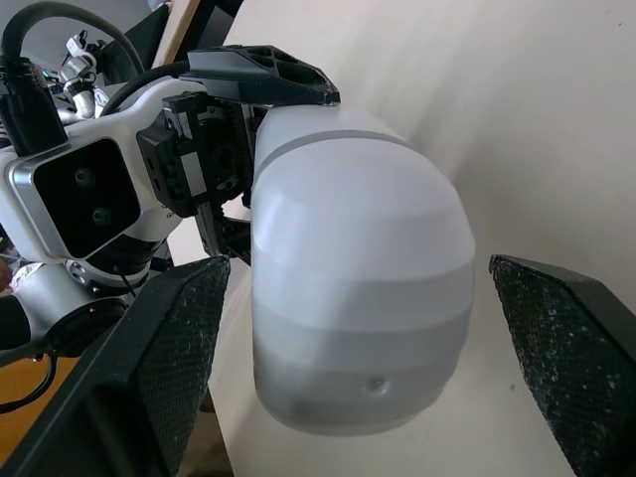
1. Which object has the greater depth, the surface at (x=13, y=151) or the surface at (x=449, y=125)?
the surface at (x=449, y=125)
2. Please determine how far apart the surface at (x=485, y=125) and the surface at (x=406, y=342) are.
5.9 inches
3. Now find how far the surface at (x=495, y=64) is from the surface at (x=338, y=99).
4.3 inches
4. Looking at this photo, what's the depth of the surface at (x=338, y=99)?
5.2 inches
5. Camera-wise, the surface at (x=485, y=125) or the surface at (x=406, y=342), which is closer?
the surface at (x=406, y=342)
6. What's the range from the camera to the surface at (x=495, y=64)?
7.6 inches
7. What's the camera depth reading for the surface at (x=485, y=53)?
7.9 inches
